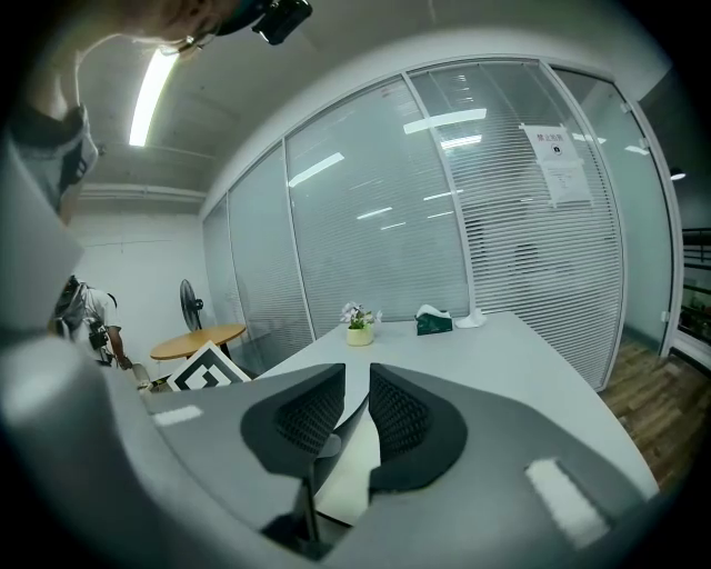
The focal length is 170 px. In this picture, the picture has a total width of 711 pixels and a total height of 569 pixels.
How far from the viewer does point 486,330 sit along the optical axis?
0.557 metres

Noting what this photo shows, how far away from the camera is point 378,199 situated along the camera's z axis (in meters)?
0.880

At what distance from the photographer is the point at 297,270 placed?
3.977ft

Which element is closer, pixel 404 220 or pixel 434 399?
pixel 434 399

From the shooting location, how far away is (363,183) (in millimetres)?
901

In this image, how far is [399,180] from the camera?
81.3 cm

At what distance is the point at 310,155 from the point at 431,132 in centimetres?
82.9

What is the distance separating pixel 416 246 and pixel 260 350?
1878 millimetres

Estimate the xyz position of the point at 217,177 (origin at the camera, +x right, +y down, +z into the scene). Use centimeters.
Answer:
(-196.0, -147.4, 168.4)

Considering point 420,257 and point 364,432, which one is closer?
point 364,432

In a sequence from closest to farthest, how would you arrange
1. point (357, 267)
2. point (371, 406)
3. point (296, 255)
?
point (371, 406) → point (357, 267) → point (296, 255)

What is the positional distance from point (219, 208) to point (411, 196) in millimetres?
2325

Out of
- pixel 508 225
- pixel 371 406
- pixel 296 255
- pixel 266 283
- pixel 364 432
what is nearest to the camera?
pixel 371 406

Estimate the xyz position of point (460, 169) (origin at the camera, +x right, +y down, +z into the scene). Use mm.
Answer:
(506, -567, 665)

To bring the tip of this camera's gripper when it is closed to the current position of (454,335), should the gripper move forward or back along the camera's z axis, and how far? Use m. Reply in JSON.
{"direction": "forward", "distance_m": 0.497}

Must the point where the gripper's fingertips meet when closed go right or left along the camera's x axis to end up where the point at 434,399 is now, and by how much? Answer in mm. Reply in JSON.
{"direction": "right", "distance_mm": 41}

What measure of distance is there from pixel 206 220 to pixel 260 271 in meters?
1.738

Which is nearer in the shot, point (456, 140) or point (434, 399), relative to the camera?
point (434, 399)

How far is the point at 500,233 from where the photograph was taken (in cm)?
63.9

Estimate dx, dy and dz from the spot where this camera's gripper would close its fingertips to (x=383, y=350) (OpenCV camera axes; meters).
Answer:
(0.105, 0.209, 0.519)

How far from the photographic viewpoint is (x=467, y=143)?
2.030 feet

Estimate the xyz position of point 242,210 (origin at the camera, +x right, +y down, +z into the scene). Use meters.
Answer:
(-1.197, -0.754, 1.457)

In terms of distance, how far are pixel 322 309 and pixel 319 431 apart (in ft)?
3.658

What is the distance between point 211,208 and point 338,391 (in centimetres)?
289.1

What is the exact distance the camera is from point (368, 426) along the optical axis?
0.900ft

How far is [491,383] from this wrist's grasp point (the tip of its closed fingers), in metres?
0.418

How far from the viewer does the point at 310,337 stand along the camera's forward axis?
1254 millimetres
